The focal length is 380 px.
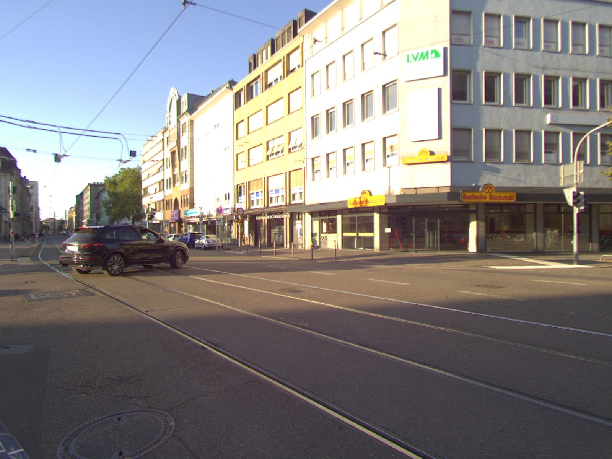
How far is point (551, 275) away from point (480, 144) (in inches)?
403

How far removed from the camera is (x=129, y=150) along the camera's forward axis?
2002cm

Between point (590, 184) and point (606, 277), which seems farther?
point (590, 184)

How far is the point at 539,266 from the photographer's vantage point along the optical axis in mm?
16512

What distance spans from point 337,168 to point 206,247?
47.5ft

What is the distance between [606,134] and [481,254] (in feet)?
34.5

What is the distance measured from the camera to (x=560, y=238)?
2309 centimetres

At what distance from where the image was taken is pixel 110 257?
1234 cm

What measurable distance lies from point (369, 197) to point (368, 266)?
16.6ft

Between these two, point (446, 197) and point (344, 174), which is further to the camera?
point (344, 174)

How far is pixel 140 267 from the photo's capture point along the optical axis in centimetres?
1344

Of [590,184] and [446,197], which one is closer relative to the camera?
[446,197]

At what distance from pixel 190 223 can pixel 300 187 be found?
22.9m

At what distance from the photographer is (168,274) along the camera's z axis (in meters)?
13.9

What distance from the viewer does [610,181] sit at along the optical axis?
2270 cm

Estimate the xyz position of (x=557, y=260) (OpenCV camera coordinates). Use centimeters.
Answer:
(1181, 141, 1854)

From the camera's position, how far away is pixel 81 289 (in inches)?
393

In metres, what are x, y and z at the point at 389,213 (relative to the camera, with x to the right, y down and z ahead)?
(4.90, -0.94, 22.80)

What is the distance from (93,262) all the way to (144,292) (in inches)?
144

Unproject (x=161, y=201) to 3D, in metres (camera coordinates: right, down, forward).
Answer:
(-24.13, -4.54, 62.57)

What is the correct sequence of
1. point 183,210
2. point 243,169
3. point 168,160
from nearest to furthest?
point 243,169 < point 183,210 < point 168,160

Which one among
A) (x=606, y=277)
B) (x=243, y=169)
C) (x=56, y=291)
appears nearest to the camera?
(x=56, y=291)

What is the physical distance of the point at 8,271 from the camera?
15.5 metres
